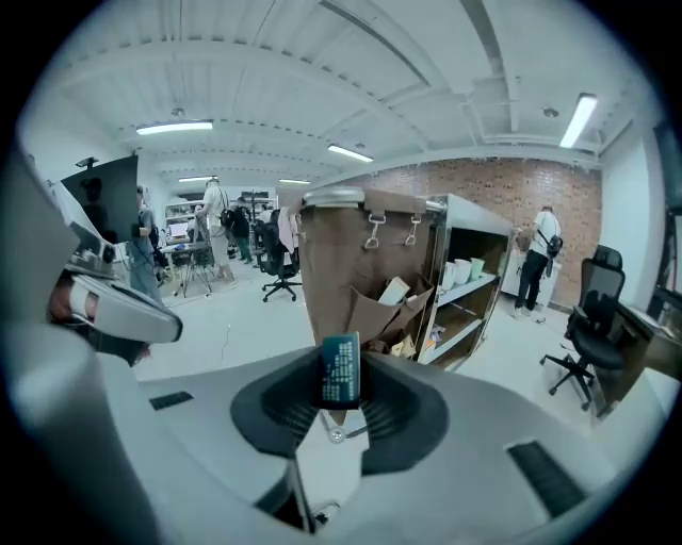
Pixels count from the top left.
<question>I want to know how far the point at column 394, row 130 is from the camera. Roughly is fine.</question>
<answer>About 2.3m</answer>
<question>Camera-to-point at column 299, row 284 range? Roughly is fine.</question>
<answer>About 2.3m</answer>
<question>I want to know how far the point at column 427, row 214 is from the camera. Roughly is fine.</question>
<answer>About 0.3m</answer>
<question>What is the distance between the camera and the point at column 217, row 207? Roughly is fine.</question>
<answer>About 2.0m</answer>
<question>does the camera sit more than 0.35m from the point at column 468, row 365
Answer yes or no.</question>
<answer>Yes</answer>
